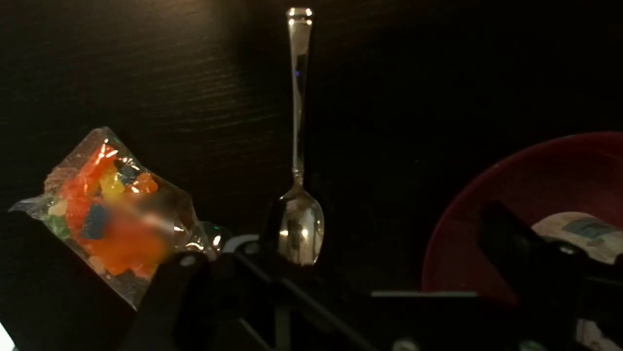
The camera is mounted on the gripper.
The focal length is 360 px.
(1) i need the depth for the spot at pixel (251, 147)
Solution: 223 mm
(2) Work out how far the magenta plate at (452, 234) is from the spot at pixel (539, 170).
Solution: 65 mm
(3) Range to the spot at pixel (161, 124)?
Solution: 220 mm
